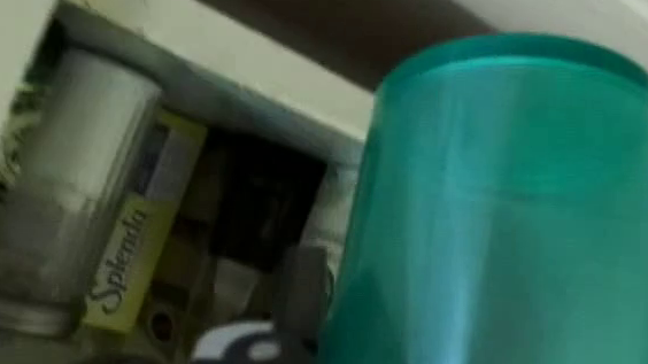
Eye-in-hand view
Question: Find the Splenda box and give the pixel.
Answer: (133,256)

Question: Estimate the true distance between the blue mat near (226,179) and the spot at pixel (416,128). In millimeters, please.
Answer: Not in the image

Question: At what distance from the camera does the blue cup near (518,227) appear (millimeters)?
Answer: 147mm

